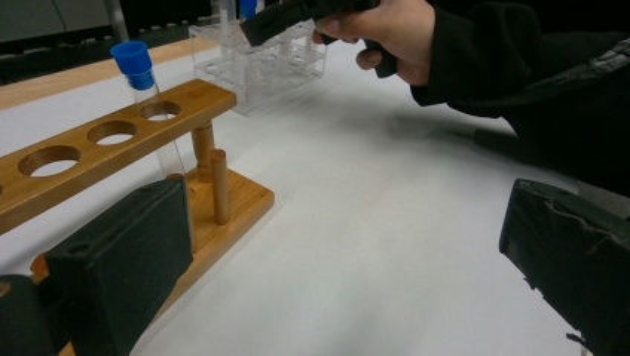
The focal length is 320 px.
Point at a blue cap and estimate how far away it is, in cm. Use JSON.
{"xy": [130, 52], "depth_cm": 15.9}
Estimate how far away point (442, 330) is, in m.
0.19
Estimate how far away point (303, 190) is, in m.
0.27
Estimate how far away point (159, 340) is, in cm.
17.1
